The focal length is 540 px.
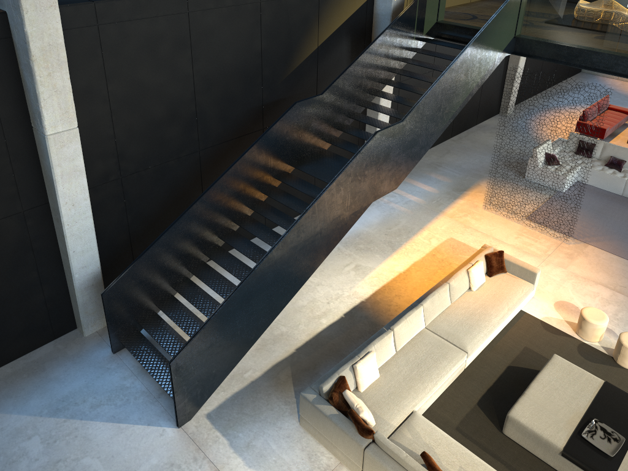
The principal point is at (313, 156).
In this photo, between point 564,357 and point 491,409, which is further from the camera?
point 564,357

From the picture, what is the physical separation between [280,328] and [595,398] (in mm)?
4451

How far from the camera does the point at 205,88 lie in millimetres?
8677

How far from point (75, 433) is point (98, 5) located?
5459mm

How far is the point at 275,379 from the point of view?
299 inches

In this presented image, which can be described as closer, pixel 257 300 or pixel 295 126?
pixel 257 300

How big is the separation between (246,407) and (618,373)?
535 cm

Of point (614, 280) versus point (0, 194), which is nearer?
point (0, 194)

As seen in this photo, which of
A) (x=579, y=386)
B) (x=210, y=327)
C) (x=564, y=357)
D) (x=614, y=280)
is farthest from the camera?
(x=614, y=280)

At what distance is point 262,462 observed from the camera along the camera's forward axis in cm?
646

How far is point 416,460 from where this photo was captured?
6.12 metres

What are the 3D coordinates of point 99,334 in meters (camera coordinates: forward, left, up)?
(8.30, 3.31, -2.74)

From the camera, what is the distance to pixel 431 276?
9742 millimetres

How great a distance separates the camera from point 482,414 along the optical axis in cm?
712

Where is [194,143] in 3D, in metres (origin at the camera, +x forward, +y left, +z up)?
(8.88, 1.97, 0.22)

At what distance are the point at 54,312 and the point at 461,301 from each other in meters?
6.23

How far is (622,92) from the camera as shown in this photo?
64.0 ft

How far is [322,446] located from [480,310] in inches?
128

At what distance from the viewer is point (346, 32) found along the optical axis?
1072cm

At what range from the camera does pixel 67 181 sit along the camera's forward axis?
708cm

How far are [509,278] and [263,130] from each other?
5008 mm

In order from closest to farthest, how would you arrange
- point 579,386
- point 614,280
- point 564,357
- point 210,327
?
point 210,327 → point 579,386 → point 564,357 → point 614,280

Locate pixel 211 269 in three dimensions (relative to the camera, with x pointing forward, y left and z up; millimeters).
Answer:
(8509, 1624, -1781)
